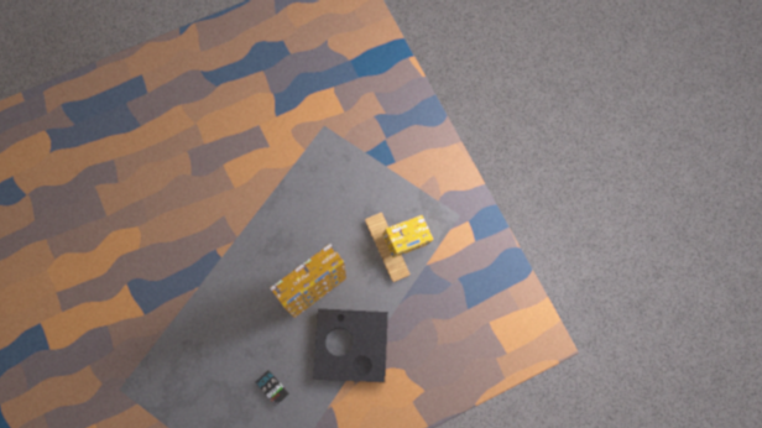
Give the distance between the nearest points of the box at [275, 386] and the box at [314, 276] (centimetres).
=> 10 cm
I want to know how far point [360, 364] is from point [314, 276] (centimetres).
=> 21 cm
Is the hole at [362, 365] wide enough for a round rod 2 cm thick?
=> Yes
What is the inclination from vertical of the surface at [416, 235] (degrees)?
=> 78°
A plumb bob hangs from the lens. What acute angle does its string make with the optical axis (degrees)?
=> 15°
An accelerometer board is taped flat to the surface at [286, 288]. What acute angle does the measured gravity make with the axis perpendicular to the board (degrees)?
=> 0°
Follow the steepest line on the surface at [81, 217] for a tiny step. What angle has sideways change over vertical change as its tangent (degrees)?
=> 90°
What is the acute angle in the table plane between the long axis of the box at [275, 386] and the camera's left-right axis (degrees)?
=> 47°
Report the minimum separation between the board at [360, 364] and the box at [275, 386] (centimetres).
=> 5 cm
